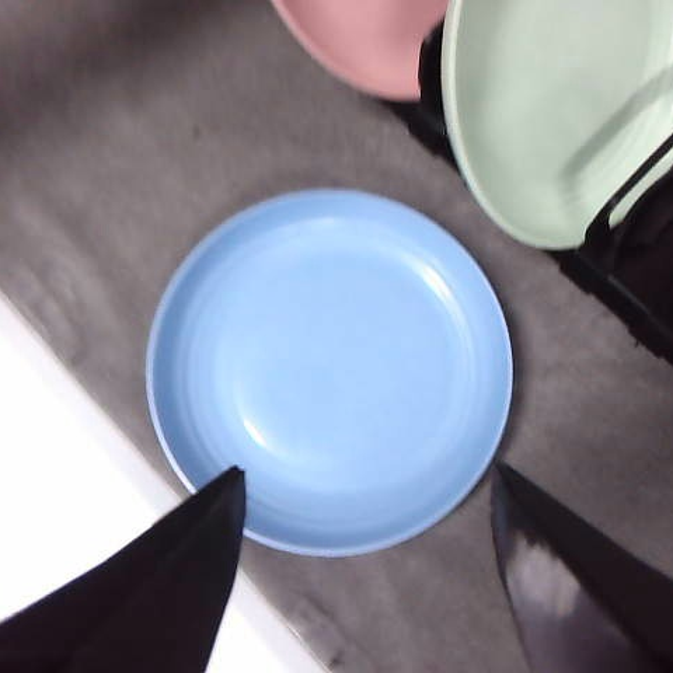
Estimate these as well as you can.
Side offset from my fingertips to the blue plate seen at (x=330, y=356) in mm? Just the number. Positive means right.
-22
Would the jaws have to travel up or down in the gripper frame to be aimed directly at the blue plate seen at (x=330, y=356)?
down
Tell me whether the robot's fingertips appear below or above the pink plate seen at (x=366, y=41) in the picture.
below
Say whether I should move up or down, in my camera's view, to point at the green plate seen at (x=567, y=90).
up
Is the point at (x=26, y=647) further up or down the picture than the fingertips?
down
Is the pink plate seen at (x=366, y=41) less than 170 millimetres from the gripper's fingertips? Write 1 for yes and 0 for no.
0
